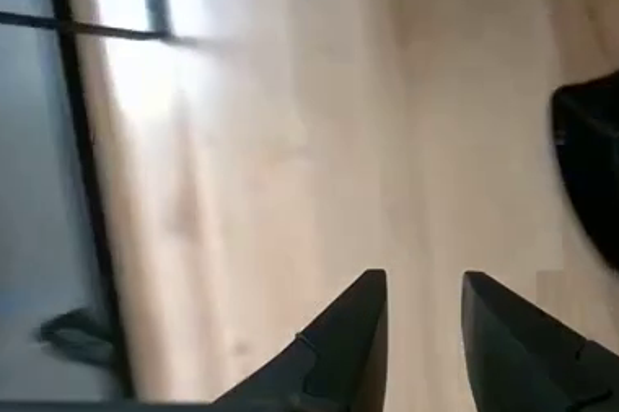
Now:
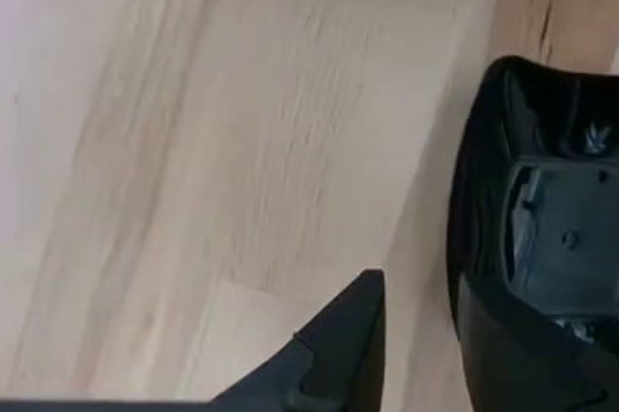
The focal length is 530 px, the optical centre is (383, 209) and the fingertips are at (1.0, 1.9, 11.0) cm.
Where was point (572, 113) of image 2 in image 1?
out of view
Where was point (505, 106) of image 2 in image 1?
[574, 114]
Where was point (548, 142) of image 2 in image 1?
[612, 123]
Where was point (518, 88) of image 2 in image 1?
[573, 102]
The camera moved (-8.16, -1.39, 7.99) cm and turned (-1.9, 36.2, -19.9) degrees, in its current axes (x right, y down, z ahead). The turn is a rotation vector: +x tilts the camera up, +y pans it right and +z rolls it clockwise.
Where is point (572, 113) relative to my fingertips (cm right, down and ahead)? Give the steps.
Match in image 1: out of view, so can't triangulate
Estimated depth ~ 13.6 cm
Right of the camera = (x - centre x) * depth / focal length = (572 - 383) * 13.6 / 530 = 4.8 cm
Down from the camera = (y - centre y) * depth / focal length = (113 - 209) * 13.6 / 530 = -2.5 cm
From the fingertips = (right, down, depth) - fingertips = (4.8, -2.5, 13.6) - (1.0, 1.9, 11.0) = (3.8, -4.4, 2.6) cm
Between the fingers? no
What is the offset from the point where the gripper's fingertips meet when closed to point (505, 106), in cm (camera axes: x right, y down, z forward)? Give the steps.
Match in image 1: (574, 114)
Lens distortion: small
With the camera's turn undone = (574, 114) rotated by (1.9, -36.2, 19.9) degrees = (258, 110)
Parallax in x = 258 - 505 = -247 px
Pixels from centre = 258 - 383 = -125 px
Depth = (focal length * move right - pixels from centre * move ahead) / parallax = (530 * (-8.16) - (-125) * 7.99) / (-247) = (-4324.8 - (-998.75)) / (-247) = -3326.05 / (-247) = 13.5 cm
Right of the camera = (x - centre x) * depth / focal length = (505 - 383) * 13.5 / 530 = 3.1 cm
Down from the camera = (y - centre y) * depth / focal length = (106 - 209) * 13.5 / 530 = -2.6 cm
From the fingertips = (right, down, depth) - fingertips = (3.1, -2.6, 13.5) - (1.0, 1.9, 11.0) = (2.1, -4.5, 2.5) cm
Between the fingers? no
